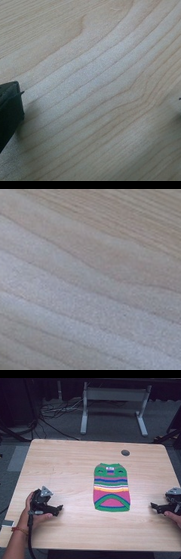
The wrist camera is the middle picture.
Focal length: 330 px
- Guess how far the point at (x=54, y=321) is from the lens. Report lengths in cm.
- Roughly 10.4 cm.
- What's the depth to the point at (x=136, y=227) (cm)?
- The camera is 12.5 cm from the point at (x=136, y=227).
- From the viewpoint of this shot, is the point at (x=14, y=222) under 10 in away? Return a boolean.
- True
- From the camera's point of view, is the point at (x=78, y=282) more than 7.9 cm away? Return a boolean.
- True
